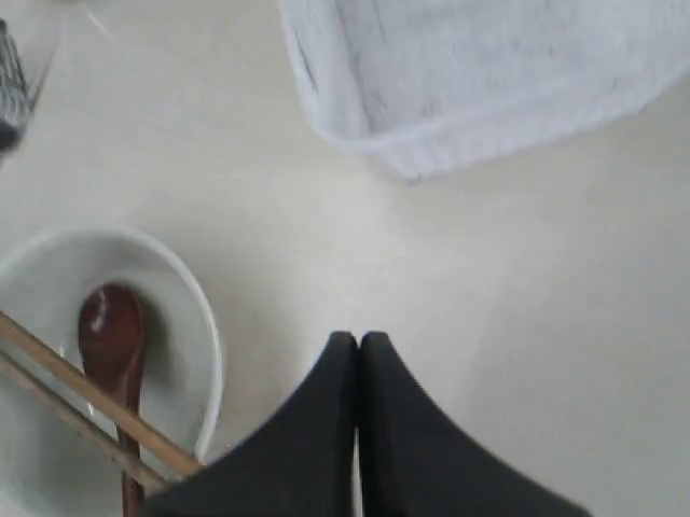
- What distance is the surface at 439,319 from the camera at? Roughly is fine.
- 25 centimetres
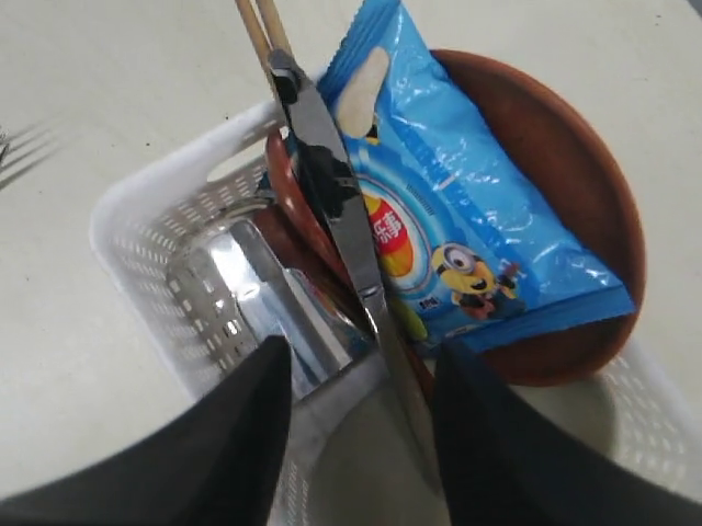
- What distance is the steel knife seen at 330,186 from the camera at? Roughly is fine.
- 21 centimetres
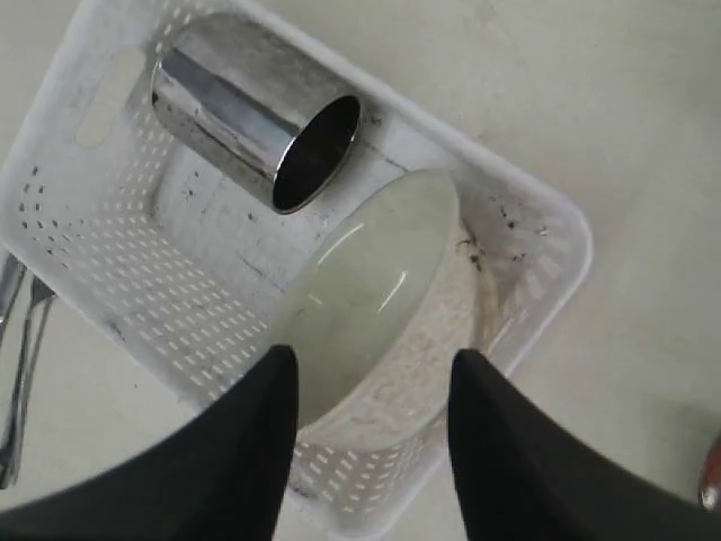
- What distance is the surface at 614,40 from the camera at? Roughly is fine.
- 24 centimetres
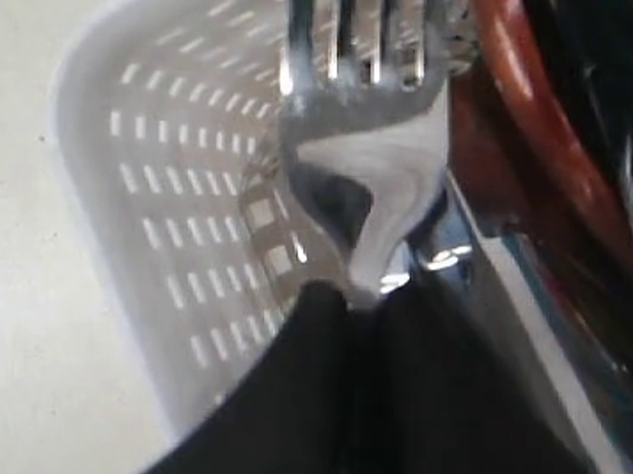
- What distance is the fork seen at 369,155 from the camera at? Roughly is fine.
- 12 centimetres
